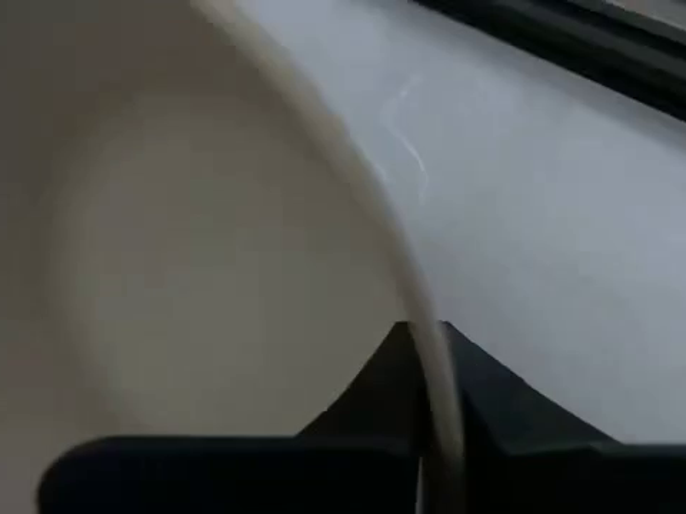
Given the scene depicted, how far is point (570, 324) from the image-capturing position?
144 mm

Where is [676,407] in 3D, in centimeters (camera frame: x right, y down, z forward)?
(9.8, 4.4, 12.9)

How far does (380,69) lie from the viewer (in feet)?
0.68

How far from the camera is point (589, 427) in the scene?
0.195 feet

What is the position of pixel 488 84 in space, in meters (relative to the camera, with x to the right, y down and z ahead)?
(0.060, -0.071, 0.187)

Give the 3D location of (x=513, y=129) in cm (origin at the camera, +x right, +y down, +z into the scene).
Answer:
(6.6, -5.0, 17.6)

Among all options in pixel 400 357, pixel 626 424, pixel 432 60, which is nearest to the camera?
pixel 400 357

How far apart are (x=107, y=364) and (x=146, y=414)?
21 mm

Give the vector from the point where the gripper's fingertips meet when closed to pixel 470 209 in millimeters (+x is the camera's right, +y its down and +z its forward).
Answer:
(29, -37, 61)

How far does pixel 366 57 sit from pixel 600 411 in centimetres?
17.1

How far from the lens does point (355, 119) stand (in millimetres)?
199

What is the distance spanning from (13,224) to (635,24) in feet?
0.72

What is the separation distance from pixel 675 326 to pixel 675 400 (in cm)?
2.3

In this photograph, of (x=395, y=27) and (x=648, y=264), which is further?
(x=395, y=27)

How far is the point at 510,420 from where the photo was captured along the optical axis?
0.06 meters

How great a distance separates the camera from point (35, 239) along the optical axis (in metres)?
0.15

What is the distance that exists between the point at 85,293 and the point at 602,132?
0.615 feet

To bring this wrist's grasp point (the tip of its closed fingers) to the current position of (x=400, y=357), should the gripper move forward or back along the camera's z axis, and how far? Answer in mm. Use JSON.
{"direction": "back", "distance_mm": 25}

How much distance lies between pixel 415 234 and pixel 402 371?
0.329 ft

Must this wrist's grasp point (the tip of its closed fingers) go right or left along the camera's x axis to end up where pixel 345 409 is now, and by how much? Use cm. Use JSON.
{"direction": "left", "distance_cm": 1.8}

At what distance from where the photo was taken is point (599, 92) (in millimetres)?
172

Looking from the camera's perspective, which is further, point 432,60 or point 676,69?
point 432,60

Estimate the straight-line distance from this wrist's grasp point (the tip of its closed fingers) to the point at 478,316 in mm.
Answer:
54

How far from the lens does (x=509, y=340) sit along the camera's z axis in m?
0.15

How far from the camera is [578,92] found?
0.572 feet

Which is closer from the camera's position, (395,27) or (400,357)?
(400,357)

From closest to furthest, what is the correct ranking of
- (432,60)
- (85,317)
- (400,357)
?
(400,357) < (85,317) < (432,60)
